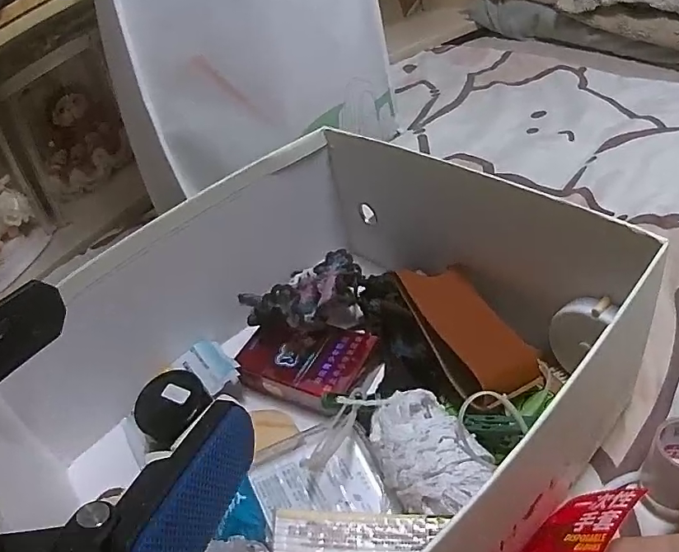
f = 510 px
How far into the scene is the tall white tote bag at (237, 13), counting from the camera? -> 0.380 metres.
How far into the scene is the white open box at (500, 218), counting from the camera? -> 0.275 metres.
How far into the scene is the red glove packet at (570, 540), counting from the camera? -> 0.177 metres.
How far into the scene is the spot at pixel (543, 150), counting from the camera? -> 0.474 metres.
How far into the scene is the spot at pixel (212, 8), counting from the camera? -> 0.368 metres.
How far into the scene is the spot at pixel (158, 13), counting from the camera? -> 0.352 metres.
